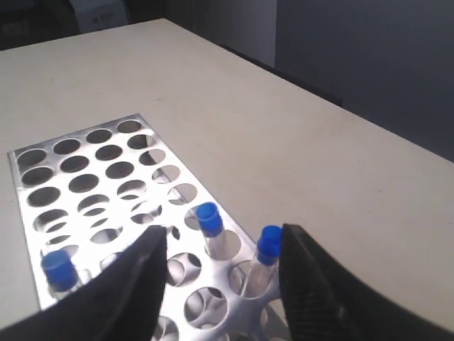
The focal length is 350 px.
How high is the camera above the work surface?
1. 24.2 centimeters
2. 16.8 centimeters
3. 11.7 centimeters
1

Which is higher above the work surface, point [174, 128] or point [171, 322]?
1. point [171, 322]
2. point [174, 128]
1

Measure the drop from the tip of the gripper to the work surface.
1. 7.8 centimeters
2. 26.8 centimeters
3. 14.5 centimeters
3

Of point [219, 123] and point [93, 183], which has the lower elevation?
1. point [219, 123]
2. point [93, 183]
1

